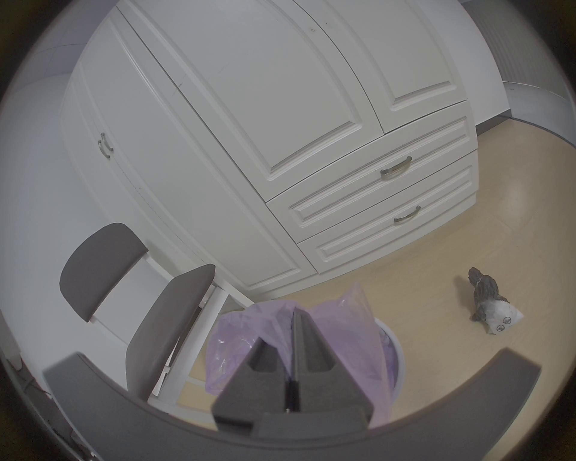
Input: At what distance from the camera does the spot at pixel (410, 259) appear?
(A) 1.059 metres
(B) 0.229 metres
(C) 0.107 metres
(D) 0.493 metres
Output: (D) 0.493 metres
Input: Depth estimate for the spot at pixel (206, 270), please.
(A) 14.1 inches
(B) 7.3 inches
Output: (A) 14.1 inches
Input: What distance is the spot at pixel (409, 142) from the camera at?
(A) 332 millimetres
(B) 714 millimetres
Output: (A) 332 millimetres
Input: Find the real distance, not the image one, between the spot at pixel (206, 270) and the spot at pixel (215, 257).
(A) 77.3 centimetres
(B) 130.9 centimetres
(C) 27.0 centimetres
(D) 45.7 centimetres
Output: (C) 27.0 centimetres
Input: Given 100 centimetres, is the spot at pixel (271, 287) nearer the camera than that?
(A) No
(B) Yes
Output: (B) Yes
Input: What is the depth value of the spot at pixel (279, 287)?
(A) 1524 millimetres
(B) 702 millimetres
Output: (B) 702 millimetres
